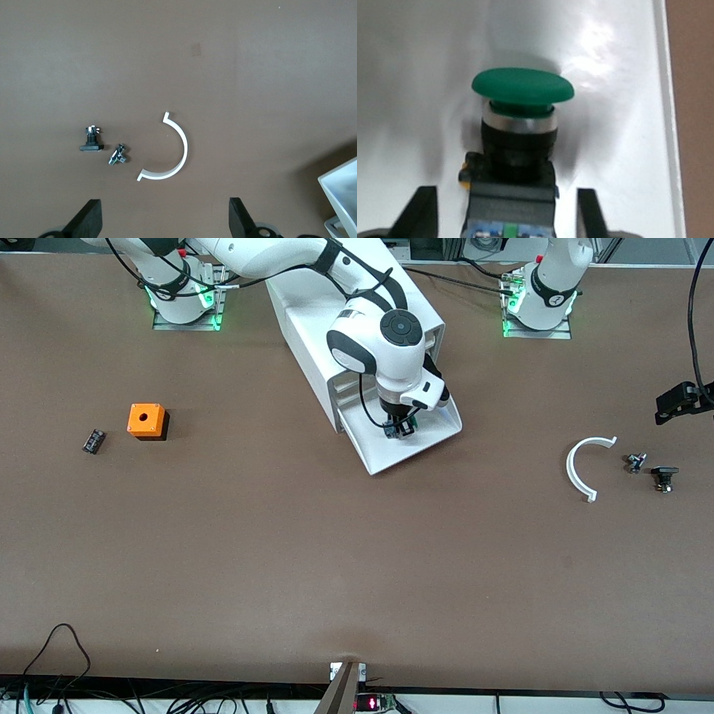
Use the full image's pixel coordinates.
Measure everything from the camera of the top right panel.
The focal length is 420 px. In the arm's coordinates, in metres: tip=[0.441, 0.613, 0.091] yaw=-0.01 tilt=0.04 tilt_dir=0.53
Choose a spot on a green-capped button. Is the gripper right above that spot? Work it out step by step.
Green-capped button: at (511, 166)
Spot straight below the gripper: (509, 210)
Offset right in the image ≈ 0.002 m
Offset up in the image ≈ 0.020 m
Image right, in the arm's axes = (cos(yaw), sin(yaw)) = (cos(-0.01), sin(-0.01)) = (1.000, -0.010)
Image up, in the arm's axes = (-sin(yaw), cos(yaw)) = (0.010, 1.000)
Move = offset right × image right + offset up × image up = 0.002 × (1.000, -0.010) + 0.020 × (0.010, 1.000) = (0.002, 0.020) m
New position = tip + move = (0.441, 0.613) + (0.002, 0.020) = (0.443, 0.633) m
Distance to move = √(0.002² + 0.020²) = 0.02010 m
Lined up (within 0.02 m)? 0.02010 ≥ 0.02, so no
